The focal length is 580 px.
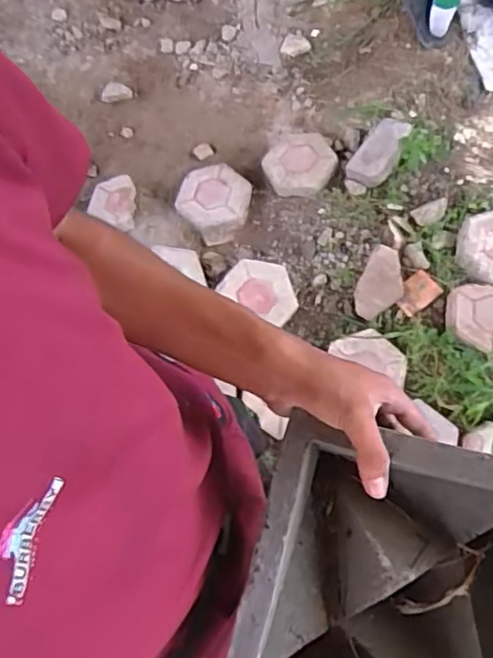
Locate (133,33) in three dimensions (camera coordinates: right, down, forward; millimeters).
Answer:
(-375, -979, 1892)

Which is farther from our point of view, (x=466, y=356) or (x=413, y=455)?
(x=466, y=356)

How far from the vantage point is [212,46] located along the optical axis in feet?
6.056

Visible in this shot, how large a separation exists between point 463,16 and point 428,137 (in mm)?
458

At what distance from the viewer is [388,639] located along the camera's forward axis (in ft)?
1.365

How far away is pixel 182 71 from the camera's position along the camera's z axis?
185.4cm

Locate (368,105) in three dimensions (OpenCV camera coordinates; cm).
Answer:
(36.1, -66.3, 167.2)

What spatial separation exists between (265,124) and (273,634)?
1.572 m

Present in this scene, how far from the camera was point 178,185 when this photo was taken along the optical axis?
1.680 m

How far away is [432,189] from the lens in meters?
1.569

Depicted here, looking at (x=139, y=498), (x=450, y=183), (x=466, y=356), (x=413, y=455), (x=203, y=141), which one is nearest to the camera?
(x=139, y=498)

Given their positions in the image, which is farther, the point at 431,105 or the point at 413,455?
the point at 431,105

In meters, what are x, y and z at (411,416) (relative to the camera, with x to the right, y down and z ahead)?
(0.129, 0.068, 0.457)

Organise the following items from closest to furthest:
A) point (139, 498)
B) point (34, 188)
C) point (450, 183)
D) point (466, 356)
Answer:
point (34, 188) < point (139, 498) < point (466, 356) < point (450, 183)

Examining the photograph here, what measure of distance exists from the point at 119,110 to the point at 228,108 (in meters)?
0.347

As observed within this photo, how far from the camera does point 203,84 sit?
1839 millimetres

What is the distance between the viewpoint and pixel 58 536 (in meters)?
0.266

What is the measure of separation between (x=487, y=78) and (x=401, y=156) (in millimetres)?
432

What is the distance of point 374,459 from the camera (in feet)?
1.336

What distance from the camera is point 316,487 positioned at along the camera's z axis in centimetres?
46.1

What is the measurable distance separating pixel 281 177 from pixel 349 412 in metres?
1.332

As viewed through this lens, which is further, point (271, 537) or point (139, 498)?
point (271, 537)

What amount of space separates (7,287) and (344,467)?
12.00 inches
